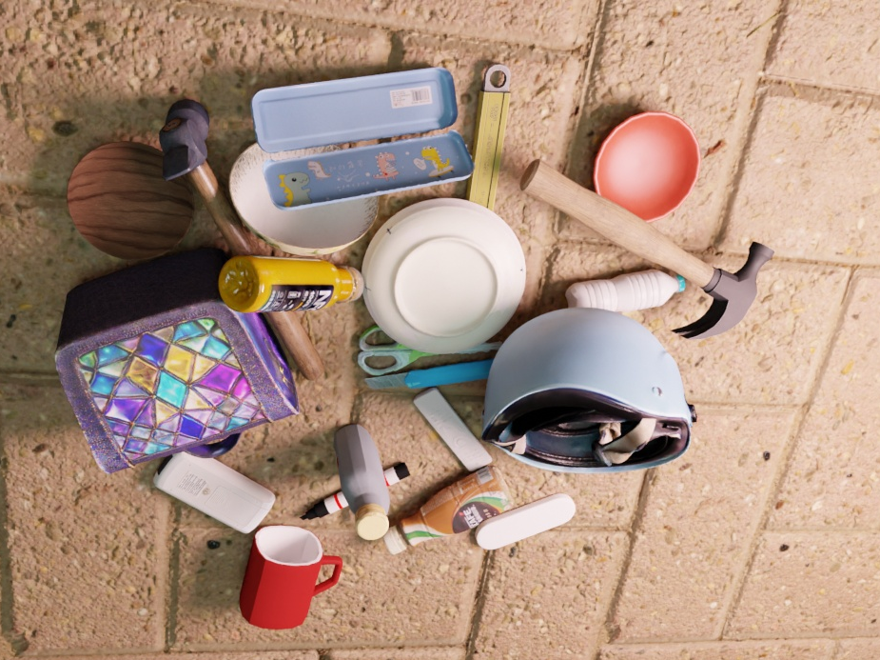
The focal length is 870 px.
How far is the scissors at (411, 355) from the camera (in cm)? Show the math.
Edge pixels: (363, 331), (495, 350)
Actual size across the line of sight ≈ 15.5 cm
Size in pixels = √((495 − 363)² + (350 − 331)²) = 133 px
Depth = focal length × actual size / size in pixels = 870 × 15.5 / 133 = 101.4 cm
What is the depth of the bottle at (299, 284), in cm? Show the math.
Edge pixels: (217, 284), (364, 284)
Actual size across the line of sight ≈ 14.6 cm
Size in pixels = 364 − 217 = 147 px
Depth = focal length × actual size / size in pixels = 870 × 14.6 / 147 = 86.4 cm
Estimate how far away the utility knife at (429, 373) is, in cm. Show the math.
Edge pixels: (368, 386), (490, 368)
Actual size across the line of sight ≈ 14.5 cm
Size in pixels = √((490 − 368)² + (386 − 368)²) = 123 px
Depth = focal length × actual size / size in pixels = 870 × 14.5 / 123 = 102.6 cm
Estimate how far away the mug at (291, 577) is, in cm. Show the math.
Edge pixels: (291, 525), (291, 628)
Actual size across the line of sight ≈ 12.6 cm
Size in pixels = 628 − 525 = 103 px
Depth = focal length × actual size / size in pixels = 870 × 12.6 / 103 = 106.4 cm
